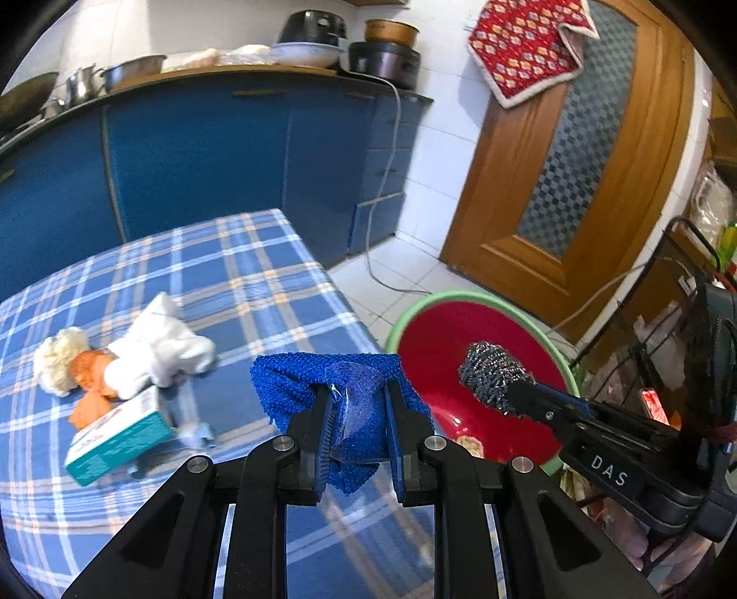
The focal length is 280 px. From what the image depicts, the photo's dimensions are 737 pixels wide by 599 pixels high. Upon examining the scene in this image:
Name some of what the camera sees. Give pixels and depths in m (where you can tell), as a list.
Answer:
- fluffy cream-coloured ball (58, 357)
- tabletop (258, 286): 0.272 m
- crumpled white tissue (159, 348): 0.158 m
- teal-and-white cardboard box (118, 438)
- blue knitted cloth (322, 377): 0.112 m

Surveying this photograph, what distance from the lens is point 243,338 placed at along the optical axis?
0.736ft

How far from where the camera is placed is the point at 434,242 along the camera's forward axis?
1.418 m

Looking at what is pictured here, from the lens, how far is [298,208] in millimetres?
842

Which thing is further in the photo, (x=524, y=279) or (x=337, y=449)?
(x=524, y=279)

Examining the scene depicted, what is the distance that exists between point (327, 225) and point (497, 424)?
874 millimetres

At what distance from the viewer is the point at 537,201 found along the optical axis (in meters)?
0.944

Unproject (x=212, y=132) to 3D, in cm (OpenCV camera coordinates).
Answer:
(-32.7, -40.1, 46.2)

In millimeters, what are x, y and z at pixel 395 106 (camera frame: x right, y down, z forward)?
(130, -812, 877)

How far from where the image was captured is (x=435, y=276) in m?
1.327

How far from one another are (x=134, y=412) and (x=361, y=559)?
0.164 meters

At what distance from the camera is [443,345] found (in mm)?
395

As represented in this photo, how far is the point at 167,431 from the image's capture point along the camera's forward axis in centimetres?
13.0

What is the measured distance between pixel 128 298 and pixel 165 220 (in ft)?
1.226

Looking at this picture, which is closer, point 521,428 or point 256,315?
point 256,315

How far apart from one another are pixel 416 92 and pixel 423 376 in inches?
49.85

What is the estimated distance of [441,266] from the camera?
1397 mm

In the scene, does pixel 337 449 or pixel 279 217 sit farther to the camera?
pixel 279 217
